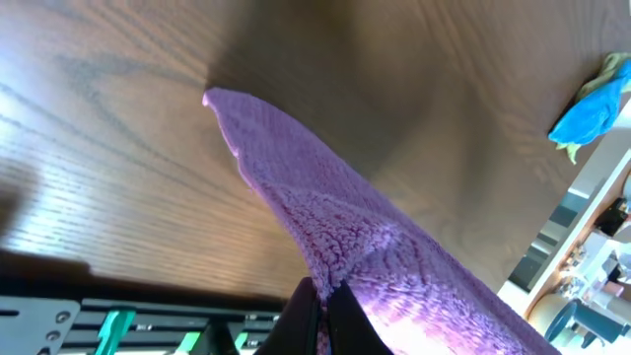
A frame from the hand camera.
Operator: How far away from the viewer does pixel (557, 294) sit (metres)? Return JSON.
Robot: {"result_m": 1.118}
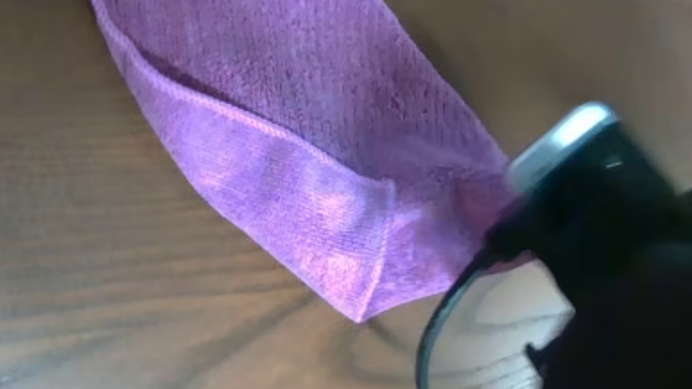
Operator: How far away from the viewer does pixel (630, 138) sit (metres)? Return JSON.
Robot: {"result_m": 0.201}
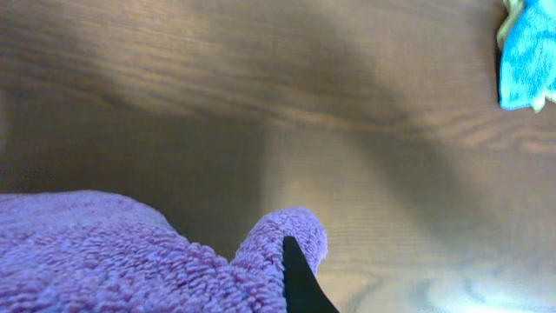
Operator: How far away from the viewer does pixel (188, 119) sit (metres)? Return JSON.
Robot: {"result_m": 0.308}
